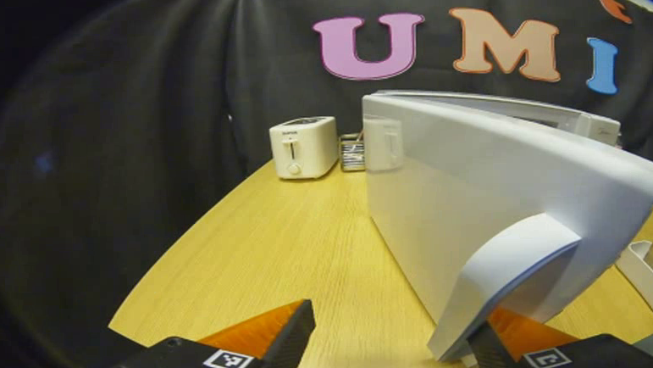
Prompt: Which is nearest the camera out of the door at [503, 195] and the surface at [428, 228]?
Response: The door at [503, 195]

Prompt: Which is nearest the camera out of the surface at [583, 214] and the surface at [201, 65]?
Response: The surface at [583, 214]

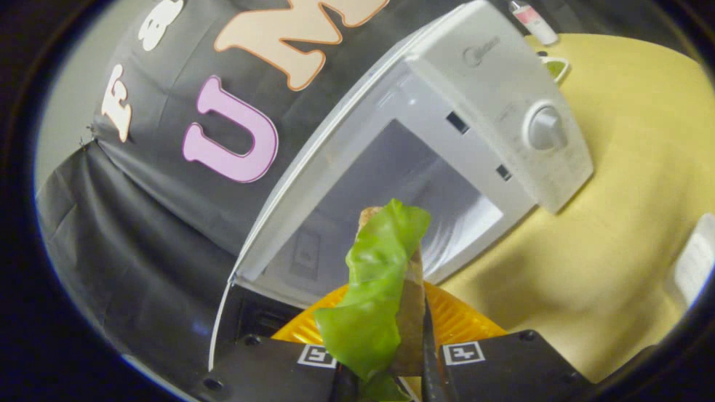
Prompt: Which is nearest the camera out of the surface at [334, 180] and the sandwich at [384, 289]?
Response: The sandwich at [384, 289]

Prompt: Which is nearest the camera out of the surface at [520, 275] and the microwave oven at [470, 107]?
Response: The microwave oven at [470, 107]

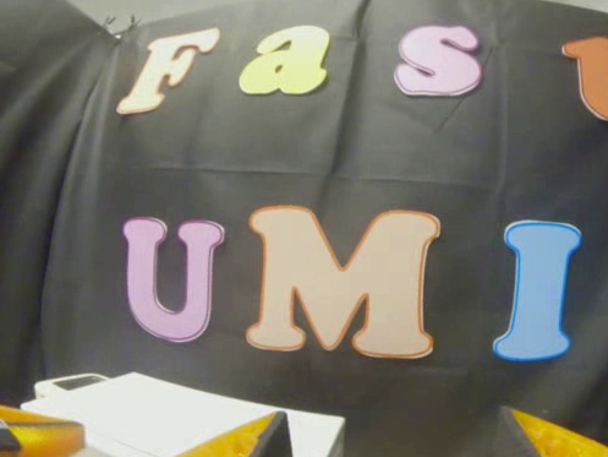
Prompt: Which is nearest the camera out of the microwave at [157, 420] and the surface at [361, 419]?
Response: The microwave at [157, 420]

Prompt: Which is nearest the camera out of the surface at [136, 415] and the surface at [480, 44]?
Response: The surface at [136, 415]

